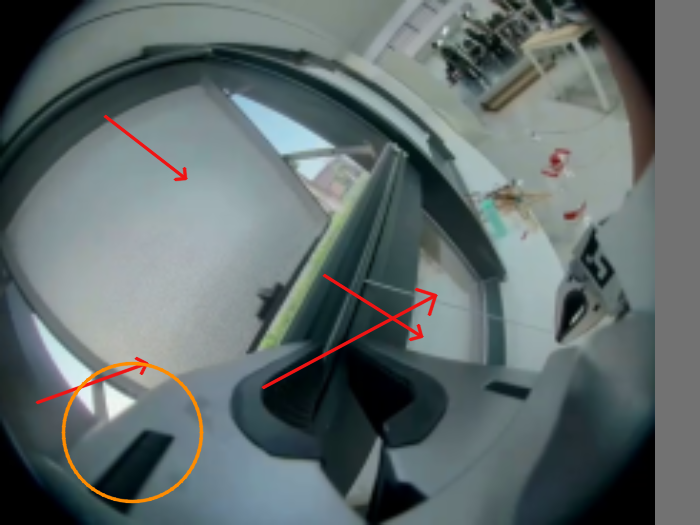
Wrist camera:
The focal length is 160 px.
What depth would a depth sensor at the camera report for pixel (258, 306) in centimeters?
42.1
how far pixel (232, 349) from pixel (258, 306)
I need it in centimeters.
13.6
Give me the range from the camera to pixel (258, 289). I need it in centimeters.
43.1
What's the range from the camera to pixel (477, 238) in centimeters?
44.5
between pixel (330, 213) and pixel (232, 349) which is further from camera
pixel (330, 213)
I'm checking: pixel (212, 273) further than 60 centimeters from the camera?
No
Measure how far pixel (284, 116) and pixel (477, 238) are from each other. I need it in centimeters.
78.0
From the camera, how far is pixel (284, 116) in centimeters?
39.0
